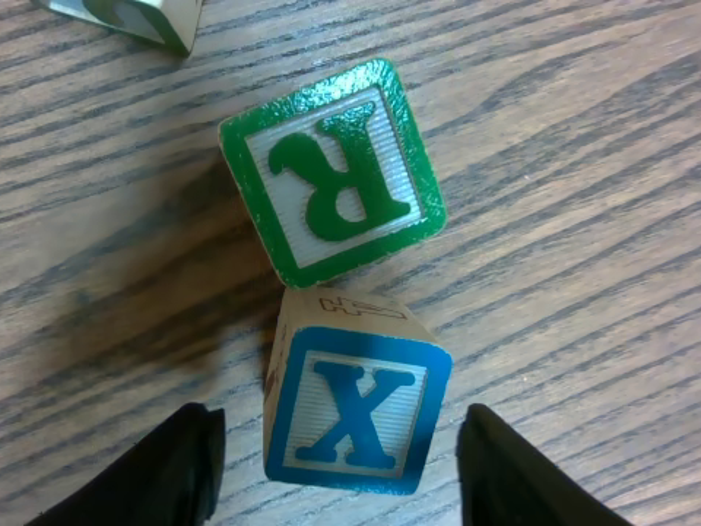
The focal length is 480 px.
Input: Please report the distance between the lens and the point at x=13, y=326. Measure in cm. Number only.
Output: 9.9
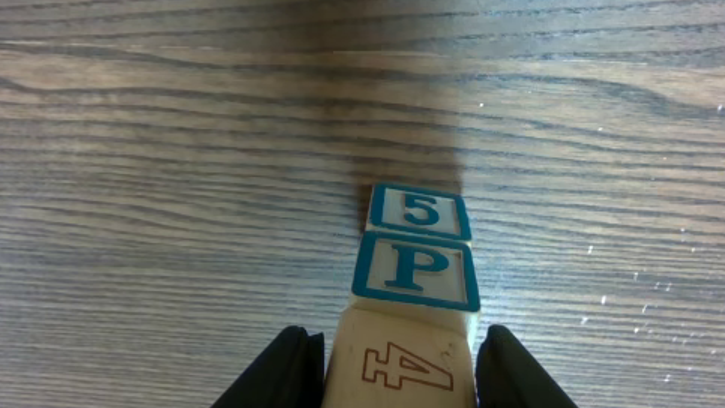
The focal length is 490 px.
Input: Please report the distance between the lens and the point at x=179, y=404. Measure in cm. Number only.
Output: 21.6
